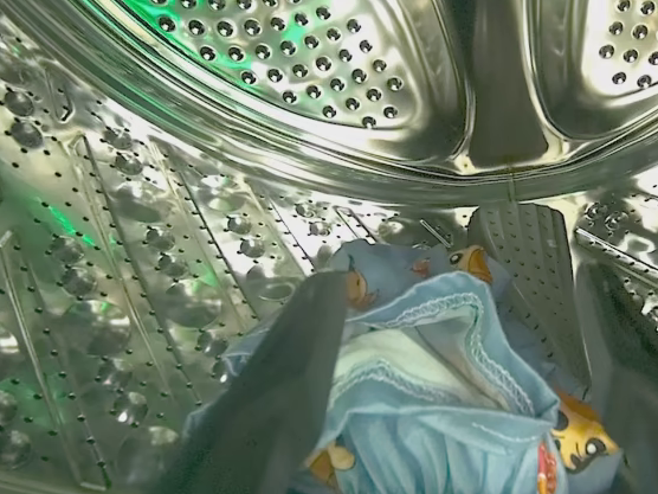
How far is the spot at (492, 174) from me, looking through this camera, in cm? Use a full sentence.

The distance between the lens and the spot at (492, 174) is 39.9 cm.

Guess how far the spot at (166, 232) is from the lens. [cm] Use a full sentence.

The spot at (166, 232) has a depth from the camera of 34.7 cm.

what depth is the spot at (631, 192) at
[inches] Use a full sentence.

The distance between the lens and the spot at (631, 192) is 13.9 in.

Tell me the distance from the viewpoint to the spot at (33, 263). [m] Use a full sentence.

The spot at (33, 263) is at a depth of 0.298 m.

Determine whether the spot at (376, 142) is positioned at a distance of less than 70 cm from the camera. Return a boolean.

True

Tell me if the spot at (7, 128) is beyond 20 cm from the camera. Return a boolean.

True

